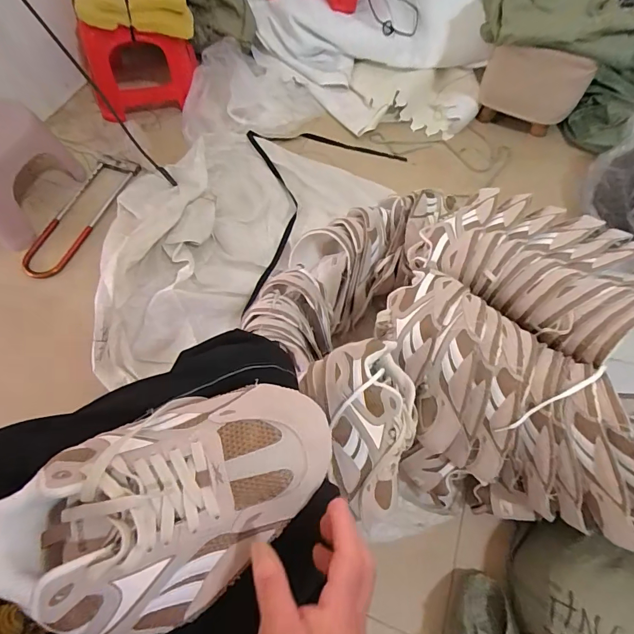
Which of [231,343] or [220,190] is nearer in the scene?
[231,343]

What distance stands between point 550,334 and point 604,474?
20.2cm

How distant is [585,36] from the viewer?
1.007 m

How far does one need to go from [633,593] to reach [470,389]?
1.096ft

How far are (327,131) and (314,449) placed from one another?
113.6cm

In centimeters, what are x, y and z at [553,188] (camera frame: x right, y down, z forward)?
(66.2, -36.0, 115.9)

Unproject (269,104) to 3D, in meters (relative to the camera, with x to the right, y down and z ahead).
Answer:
(-0.142, -0.633, 1.190)

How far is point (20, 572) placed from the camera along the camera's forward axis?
0.277 metres

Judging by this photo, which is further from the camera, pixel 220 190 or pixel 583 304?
pixel 220 190

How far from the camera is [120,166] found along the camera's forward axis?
3.519 ft

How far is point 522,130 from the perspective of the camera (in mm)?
1273

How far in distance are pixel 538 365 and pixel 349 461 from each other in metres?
0.298

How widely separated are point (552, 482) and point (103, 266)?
873 millimetres

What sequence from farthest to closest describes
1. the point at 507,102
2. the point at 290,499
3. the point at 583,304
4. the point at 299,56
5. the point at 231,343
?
the point at 299,56 → the point at 507,102 → the point at 583,304 → the point at 231,343 → the point at 290,499

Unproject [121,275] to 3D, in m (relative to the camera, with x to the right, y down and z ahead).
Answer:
(-0.410, -0.088, 0.826)

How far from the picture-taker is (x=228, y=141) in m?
1.131

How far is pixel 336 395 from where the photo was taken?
1.677 feet

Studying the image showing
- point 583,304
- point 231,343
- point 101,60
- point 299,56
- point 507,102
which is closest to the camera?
point 231,343

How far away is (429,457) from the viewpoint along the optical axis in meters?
0.661

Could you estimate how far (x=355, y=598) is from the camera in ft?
0.774

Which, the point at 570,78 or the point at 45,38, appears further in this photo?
the point at 570,78

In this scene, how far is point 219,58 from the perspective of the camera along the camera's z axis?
1304 millimetres

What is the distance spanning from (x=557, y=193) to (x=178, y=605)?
128.9 centimetres
